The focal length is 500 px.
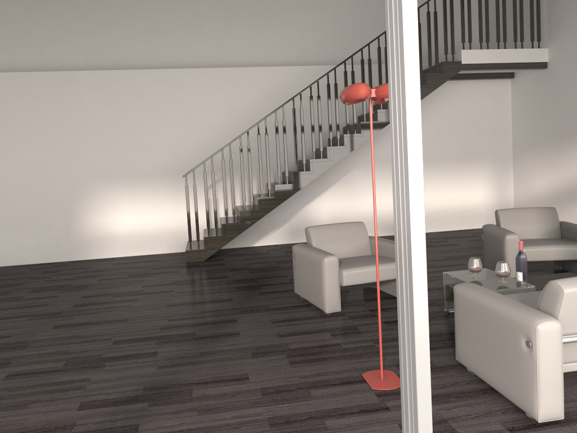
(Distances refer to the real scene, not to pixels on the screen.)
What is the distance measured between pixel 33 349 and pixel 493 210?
7.86 m

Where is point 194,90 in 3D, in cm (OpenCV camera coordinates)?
(-155, -175, 817)

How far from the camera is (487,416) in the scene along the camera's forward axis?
2.58m

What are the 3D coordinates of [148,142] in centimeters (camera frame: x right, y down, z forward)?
(-227, -89, 810)

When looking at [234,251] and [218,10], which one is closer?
[234,251]

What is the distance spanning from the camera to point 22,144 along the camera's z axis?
7790 mm

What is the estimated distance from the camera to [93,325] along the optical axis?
4508 millimetres

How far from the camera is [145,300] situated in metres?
5.30

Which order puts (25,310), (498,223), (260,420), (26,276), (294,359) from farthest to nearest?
(26,276), (498,223), (25,310), (294,359), (260,420)

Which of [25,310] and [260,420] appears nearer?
[260,420]

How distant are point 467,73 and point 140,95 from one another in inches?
222

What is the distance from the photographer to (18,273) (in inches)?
284

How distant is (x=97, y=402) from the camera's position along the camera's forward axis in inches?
118

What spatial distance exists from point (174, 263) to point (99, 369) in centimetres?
384

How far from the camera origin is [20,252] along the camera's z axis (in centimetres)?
788

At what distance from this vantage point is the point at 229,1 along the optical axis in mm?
9160

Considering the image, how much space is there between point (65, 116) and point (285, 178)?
3.61 metres

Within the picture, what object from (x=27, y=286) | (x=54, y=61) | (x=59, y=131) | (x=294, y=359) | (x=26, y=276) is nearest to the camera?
(x=294, y=359)

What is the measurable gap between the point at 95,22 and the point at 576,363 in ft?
29.0

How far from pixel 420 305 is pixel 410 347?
177 millimetres

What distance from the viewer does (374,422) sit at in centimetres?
259

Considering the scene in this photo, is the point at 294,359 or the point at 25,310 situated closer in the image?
the point at 294,359

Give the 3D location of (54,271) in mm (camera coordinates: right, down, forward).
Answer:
(-3363, 1069, 7189)
